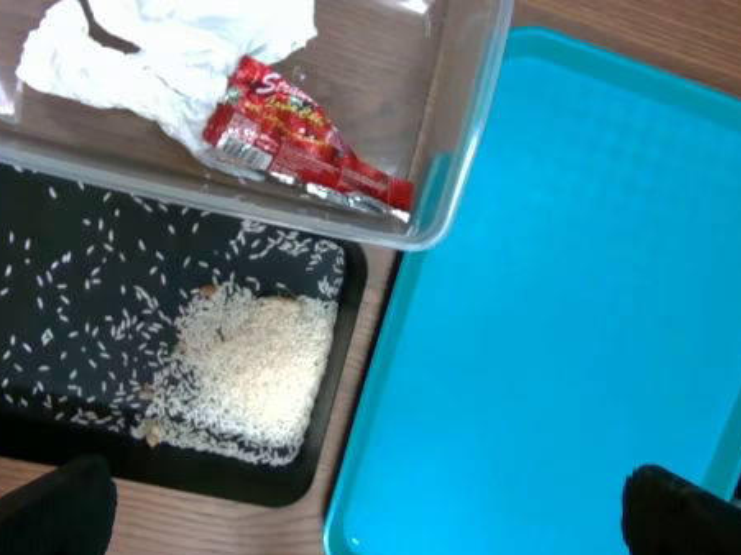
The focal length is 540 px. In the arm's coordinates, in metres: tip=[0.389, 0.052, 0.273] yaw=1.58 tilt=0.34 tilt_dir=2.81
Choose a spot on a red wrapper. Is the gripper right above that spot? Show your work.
Red wrapper: at (268, 132)
Where the gripper would land: (322, 291)
Gap right in the image ≈ -0.034 m
Gap up in the image ≈ 0.101 m
Image right, in the arm's axes = (cos(yaw), sin(yaw)) = (cos(1.58), sin(1.58)) = (-0.009, 1.000)
Image up, in the arm's axes = (-sin(yaw), cos(yaw)) = (-1.000, -0.009)
Move = gap right * image right + gap up * image up = -0.034 * (-0.009, 1.000) + 0.101 * (-1.000, -0.009) = (-0.101, -0.035) m
Target = tip + move = (0.389, 0.052) + (-0.101, -0.035) = (0.288, 0.017) m
Length of the move = sqrt((-0.101)^2 + (-0.035)^2) = 0.107 m
Lined up (within 0.02 m)? 0.107 >= 0.02, so no
